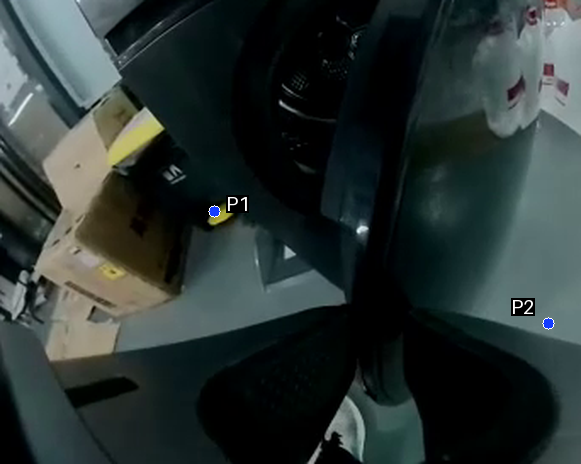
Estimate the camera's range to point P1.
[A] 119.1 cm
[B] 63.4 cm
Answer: A
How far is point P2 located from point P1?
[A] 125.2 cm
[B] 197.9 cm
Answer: A
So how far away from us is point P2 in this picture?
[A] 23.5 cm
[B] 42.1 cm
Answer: B
